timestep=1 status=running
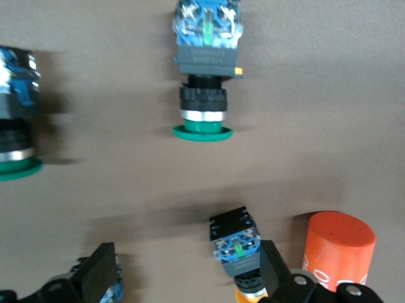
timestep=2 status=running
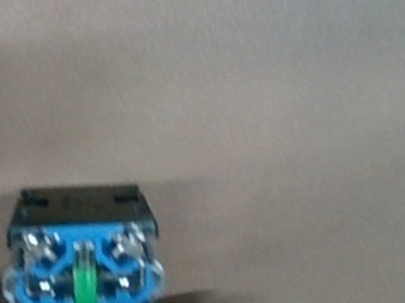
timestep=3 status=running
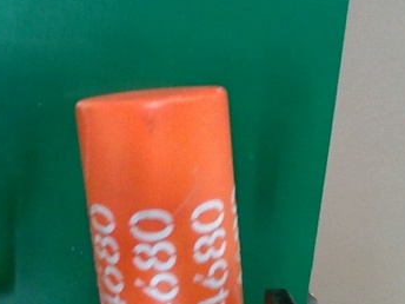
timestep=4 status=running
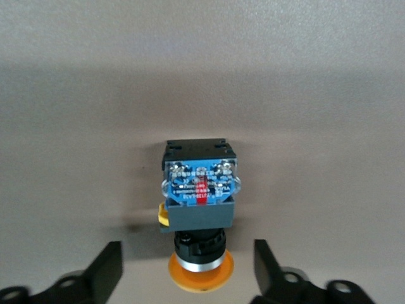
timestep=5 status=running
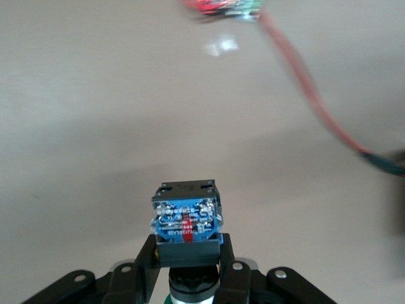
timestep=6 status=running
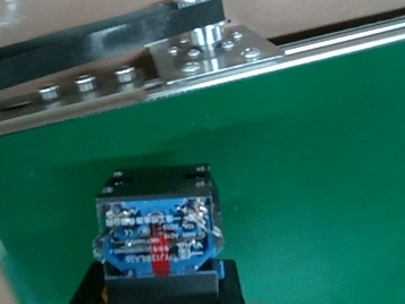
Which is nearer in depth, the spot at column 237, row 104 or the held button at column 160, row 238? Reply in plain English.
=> The held button at column 160, row 238, by the look of it.
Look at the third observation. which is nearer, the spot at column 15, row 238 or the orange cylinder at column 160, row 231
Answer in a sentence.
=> The orange cylinder at column 160, row 231 is nearer the lens.
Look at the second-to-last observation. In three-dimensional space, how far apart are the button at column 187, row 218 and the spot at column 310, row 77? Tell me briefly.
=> Estimated: 20.3 centimetres.
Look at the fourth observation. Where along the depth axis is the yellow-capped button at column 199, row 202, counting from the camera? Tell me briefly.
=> Around 11.7 centimetres.
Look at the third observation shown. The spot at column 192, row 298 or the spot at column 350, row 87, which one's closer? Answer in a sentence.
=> That would be the spot at column 192, row 298.
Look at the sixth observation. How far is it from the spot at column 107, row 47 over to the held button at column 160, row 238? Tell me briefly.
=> Roughly 7.9 centimetres.
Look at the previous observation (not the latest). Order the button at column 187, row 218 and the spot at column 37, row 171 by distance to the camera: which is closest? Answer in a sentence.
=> The button at column 187, row 218 sits closer.
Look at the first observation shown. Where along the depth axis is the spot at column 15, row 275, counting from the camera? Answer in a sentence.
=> The depth is 20.8 centimetres.
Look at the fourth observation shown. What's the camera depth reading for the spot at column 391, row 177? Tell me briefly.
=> Estimated at 15.9 centimetres.
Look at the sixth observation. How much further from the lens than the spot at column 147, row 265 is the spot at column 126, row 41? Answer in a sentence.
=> The spot at column 126, row 41 sits 4.0 centimetres further back.
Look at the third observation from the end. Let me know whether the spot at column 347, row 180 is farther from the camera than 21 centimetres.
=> No
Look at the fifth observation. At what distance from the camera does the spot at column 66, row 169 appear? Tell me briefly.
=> Close to 25.8 centimetres.
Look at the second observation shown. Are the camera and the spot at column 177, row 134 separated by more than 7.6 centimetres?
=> Yes
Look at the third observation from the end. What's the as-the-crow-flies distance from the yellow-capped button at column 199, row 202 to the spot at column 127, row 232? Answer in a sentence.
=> It's about 6.1 centimetres.
